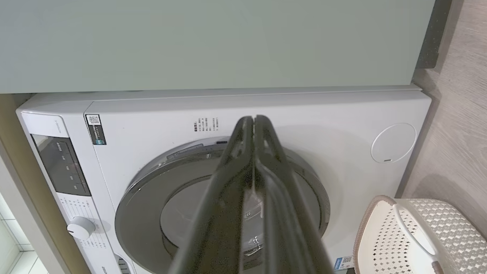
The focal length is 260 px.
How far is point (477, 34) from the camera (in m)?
0.498
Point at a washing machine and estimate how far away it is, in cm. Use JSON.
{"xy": [128, 145], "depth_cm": 51.7}
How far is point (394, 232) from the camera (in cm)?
65.7
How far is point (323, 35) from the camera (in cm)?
48.5
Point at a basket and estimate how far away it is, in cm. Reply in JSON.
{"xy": [403, 248], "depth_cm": 67.7}
